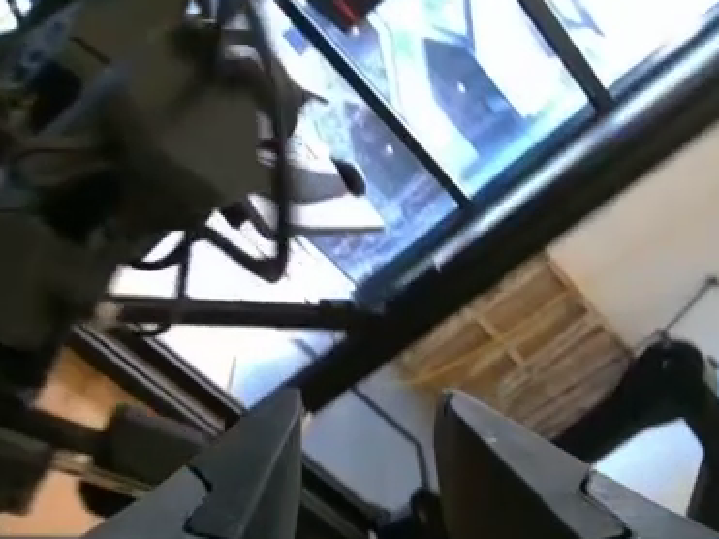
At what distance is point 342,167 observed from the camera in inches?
59.48

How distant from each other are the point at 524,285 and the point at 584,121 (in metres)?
0.939

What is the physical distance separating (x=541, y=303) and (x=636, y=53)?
139.0 cm

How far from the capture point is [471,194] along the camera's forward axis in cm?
376.4

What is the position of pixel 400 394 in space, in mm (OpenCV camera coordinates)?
(225, 714, 3567)

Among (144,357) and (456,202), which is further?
(456,202)

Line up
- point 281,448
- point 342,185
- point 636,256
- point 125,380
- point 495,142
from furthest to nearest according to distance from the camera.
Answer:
1. point 495,142
2. point 636,256
3. point 342,185
4. point 125,380
5. point 281,448

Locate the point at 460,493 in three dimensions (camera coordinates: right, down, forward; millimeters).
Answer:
(15, 33, 91)

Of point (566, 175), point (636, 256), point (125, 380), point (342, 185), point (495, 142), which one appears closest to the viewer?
point (566, 175)

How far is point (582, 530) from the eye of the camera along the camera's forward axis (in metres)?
0.061

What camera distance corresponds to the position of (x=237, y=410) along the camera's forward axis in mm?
663

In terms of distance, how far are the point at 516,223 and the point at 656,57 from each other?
3.389 metres

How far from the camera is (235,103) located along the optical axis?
23.6cm

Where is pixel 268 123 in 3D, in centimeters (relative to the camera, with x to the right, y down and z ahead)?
(-3.6, -5.6, 24.4)

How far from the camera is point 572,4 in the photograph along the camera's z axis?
332.1 centimetres

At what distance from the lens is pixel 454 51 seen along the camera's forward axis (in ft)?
11.150

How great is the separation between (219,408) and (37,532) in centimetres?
25.0

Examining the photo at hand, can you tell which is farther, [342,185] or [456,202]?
[456,202]

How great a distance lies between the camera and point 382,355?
1.856ft

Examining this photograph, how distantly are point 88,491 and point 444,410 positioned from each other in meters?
0.179

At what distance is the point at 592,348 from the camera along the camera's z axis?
12.151ft

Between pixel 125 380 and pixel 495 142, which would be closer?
pixel 125 380

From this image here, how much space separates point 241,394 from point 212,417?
7.0 centimetres
